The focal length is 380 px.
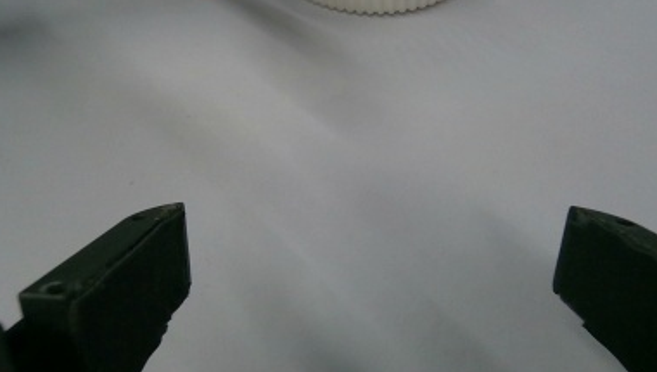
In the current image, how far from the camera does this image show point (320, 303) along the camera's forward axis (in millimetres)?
134

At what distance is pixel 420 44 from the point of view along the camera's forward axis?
22.5 centimetres

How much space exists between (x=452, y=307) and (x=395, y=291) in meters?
0.020

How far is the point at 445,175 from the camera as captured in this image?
162 millimetres

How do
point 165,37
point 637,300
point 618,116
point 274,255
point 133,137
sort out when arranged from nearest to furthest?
point 637,300
point 274,255
point 618,116
point 133,137
point 165,37

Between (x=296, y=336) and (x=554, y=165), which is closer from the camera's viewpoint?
(x=296, y=336)

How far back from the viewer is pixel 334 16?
25.6cm

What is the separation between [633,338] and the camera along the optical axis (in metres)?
0.069

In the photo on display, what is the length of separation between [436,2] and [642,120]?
5.54 inches

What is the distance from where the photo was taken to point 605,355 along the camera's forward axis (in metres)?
0.112

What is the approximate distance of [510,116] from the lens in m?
0.179

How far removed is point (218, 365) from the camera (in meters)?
0.124

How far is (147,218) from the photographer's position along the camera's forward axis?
0.081 m

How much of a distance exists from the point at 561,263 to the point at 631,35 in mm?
196

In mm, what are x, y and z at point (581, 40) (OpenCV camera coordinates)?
(143, -82, 210)

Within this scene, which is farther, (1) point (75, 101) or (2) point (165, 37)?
(2) point (165, 37)

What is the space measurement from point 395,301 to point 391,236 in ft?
0.087

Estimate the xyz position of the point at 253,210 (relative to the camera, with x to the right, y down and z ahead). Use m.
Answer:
(-0.032, 0.010, 0.163)

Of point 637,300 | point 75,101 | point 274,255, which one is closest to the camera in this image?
point 637,300

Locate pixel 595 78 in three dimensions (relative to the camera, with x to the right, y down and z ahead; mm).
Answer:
(136, -55, 189)

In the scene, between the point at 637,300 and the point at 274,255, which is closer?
the point at 637,300

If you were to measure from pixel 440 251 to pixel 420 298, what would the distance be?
2.0cm

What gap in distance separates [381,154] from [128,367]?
5.16 inches
